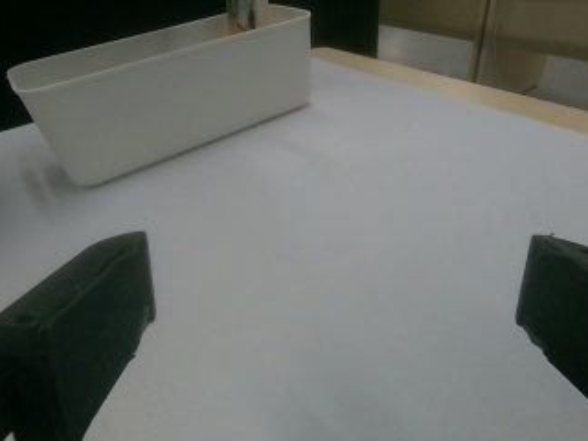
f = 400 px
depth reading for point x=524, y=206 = 28.1 centimetres
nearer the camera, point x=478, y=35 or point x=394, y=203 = point x=394, y=203
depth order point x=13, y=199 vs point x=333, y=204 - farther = point x=13, y=199
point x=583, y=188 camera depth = 29.0 centimetres
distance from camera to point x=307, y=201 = 31.4 centimetres
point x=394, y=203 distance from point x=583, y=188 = 13.8 centimetres
